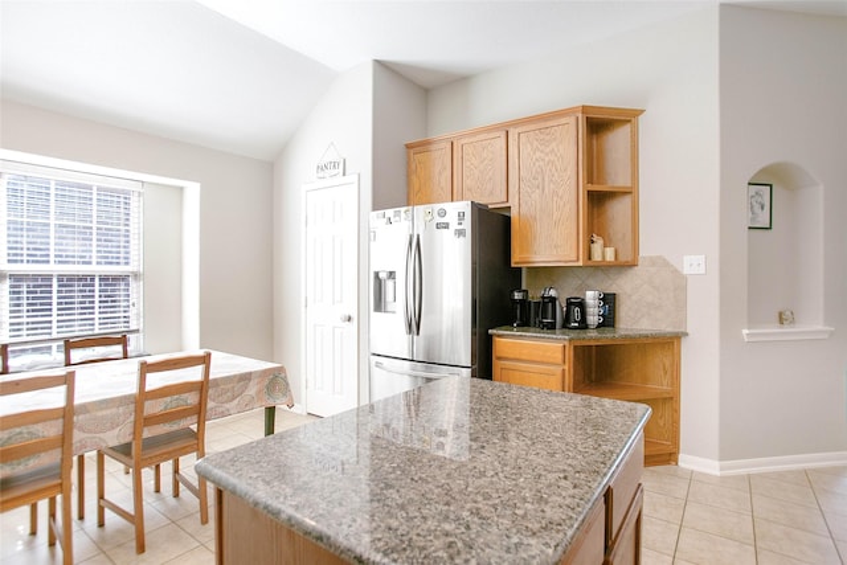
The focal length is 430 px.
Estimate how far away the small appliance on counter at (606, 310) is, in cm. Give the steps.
Opposite edges: (609, 292), (607, 327)
Actual size ≈ 26.0 cm
Size in the image = √((609 - 607)² + (327 - 292)²) = 35 px
Depth = focal length · actual size / size in the image = 430 · 26.0 / 35 = 319.4 cm
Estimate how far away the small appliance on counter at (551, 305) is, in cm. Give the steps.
Opposite edges: (551, 286), (551, 329)
Actual size ≈ 30.8 cm
Size in the image = 329 - 286 = 43 px
Depth = focal length · actual size / size in the image = 430 · 30.8 / 43 = 308.0 cm
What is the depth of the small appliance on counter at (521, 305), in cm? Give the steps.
Opposite edges: (519, 288), (521, 327)
Actual size ≈ 28.7 cm
Size in the image = √((521 - 519)² + (327 - 288)²) = 39 px
Depth = focal length · actual size / size in the image = 430 · 28.7 / 39 = 316.4 cm
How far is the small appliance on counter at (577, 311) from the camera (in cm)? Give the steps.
Opposite edges: (575, 296), (575, 329)
Actual size ≈ 23.2 cm
Size in the image = 329 - 296 = 33 px
Depth = focal length · actual size / size in the image = 430 · 23.2 / 33 = 302.3 cm
